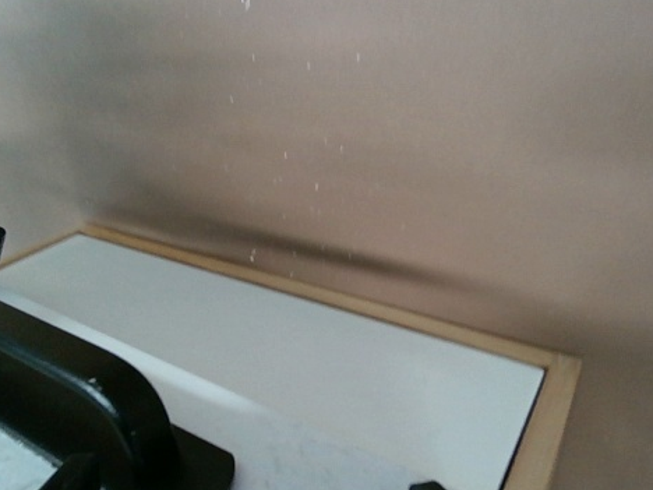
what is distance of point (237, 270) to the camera Close to 0.311 metres.
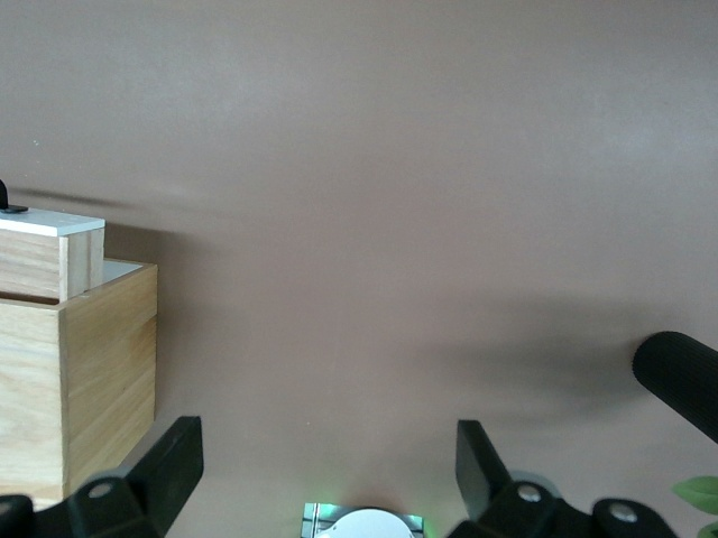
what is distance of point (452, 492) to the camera Close to 0.692 metres.
